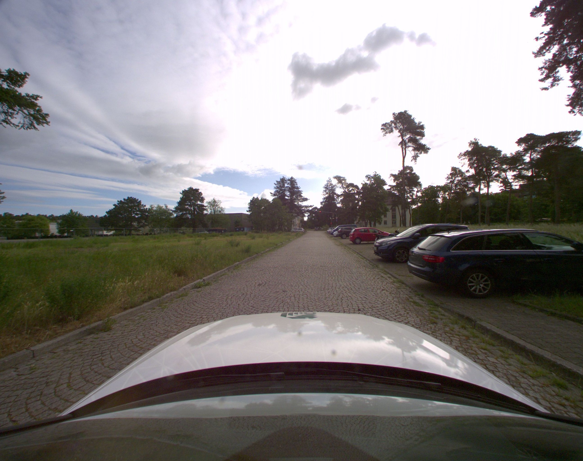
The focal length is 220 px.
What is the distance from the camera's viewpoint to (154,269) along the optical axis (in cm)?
725

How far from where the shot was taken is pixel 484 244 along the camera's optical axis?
578 cm

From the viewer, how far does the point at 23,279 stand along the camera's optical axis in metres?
4.68

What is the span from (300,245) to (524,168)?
191ft

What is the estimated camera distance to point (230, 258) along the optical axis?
1050cm

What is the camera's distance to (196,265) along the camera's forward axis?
25.8 feet

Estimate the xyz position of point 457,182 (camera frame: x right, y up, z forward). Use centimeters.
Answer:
(5634, 1593, 7599)

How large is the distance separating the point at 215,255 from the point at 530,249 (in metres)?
10.4

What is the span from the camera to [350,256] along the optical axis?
38.1 feet

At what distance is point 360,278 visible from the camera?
6.56 m

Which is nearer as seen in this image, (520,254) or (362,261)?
(520,254)

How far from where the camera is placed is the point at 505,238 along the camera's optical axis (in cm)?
495

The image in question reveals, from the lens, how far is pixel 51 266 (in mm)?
6083

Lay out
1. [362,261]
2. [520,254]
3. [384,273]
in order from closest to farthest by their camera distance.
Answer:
[520,254]
[384,273]
[362,261]

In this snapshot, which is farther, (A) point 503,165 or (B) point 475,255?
(A) point 503,165

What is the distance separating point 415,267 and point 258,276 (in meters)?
4.54

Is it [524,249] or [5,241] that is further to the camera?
[5,241]

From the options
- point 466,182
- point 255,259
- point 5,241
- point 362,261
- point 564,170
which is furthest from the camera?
point 466,182

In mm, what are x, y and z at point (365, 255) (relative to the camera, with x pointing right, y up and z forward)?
(3812, -1384, 11854)

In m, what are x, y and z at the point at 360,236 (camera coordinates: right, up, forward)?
(5.85, -0.68, 19.56)

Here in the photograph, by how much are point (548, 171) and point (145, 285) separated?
72988mm

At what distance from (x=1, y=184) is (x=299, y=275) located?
2809 cm

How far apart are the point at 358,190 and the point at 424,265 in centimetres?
6070
